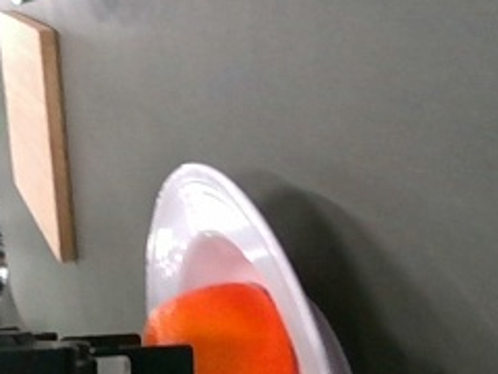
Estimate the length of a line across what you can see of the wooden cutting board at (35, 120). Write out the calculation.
Actual size ≈ 24.2 cm
Opposite edges: (26, 17), (46, 240)
Apparent size = √((46 − 26)² + (240 − 17)²) = 224 px
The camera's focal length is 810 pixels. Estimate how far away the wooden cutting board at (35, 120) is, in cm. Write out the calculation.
Distance from the camera = focal length × actual size / apparent size = 810 × 24.2 / 224 = 87.5 cm
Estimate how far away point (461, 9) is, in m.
0.217
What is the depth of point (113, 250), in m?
0.644
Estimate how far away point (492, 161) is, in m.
0.213
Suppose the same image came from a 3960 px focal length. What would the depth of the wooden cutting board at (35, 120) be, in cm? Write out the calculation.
Distance from the camera = focal length × actual size / apparent size = 3960 × 24.2 / 224 = 427.8 cm
